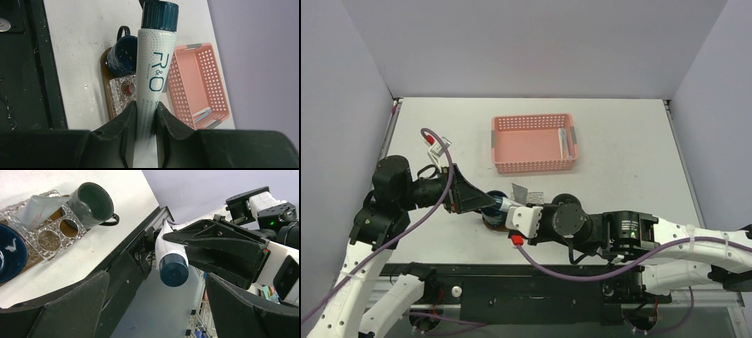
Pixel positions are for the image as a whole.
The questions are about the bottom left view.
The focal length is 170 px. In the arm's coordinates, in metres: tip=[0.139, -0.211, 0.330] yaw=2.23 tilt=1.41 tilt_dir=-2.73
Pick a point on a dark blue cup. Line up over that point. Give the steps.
Dark blue cup: at (10, 254)
Spot straight below the gripper: (21, 299)
Gap right in the picture ≈ -0.055 m
Gap up in the picture ≈ 0.060 m
Picture right, in the arm's axes = (cos(yaw), sin(yaw)) = (cos(2.23), sin(2.23)) = (-0.612, 0.790)
Picture up, in the arm's axes = (-sin(yaw), cos(yaw)) = (-0.790, -0.612)
Move = gap right × picture right + gap up × picture up = -0.055 × (-0.612, 0.790) + 0.060 × (-0.790, -0.612) = (-0.014, -0.080) m
Target = tip + move = (0.139, -0.211) + (-0.014, -0.080) = (0.125, -0.291) m
Length of the move = √((-0.014)² + (-0.080)²) = 0.081 m
Already lined up (within 0.02 m)? 0.081 ≥ 0.02, so no
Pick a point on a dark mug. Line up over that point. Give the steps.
Dark mug: at (92, 202)
Spot straight below the gripper: (21, 299)
Gap right in the picture ≈ 0.059 m
Gap up in the picture ≈ 0.245 m
Picture right, in the arm's axes = (cos(yaw), sin(yaw)) = (cos(2.23), sin(2.23)) = (-0.612, 0.790)
Picture up, in the arm's axes = (-sin(yaw), cos(yaw)) = (-0.790, -0.612)
Move = gap right × picture right + gap up × picture up = 0.059 × (-0.612, 0.790) + 0.245 × (-0.790, -0.612) = (-0.230, -0.103) m
Target = tip + move = (0.139, -0.211) + (-0.230, -0.103) = (-0.091, -0.314) m
Length of the move = √((-0.230)² + (-0.103)²) = 0.252 m
Already lined up (within 0.02 m)? 0.252 ≥ 0.02, so no
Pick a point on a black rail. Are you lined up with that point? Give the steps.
Black rail: at (127, 262)
Spot straight below the gripper: (21, 299)
Gap right in the picture ≈ 0.254 m
Gap up in the picture ≈ 0.155 m
Picture right, in the arm's axes = (cos(yaw), sin(yaw)) = (cos(2.23), sin(2.23)) = (-0.612, 0.790)
Picture up, in the arm's axes = (-sin(yaw), cos(yaw)) = (-0.790, -0.612)
Move = gap right × picture right + gap up × picture up = 0.254 × (-0.612, 0.790) + 0.155 × (-0.790, -0.612) = (-0.278, 0.106) m
Target = tip + move = (0.139, -0.211) + (-0.278, 0.106) = (-0.139, -0.105) m
Length of the move = √((-0.278)² + 0.106²) = 0.298 m
Lined up (within 0.02 m)? 0.298 ≥ 0.02, so no
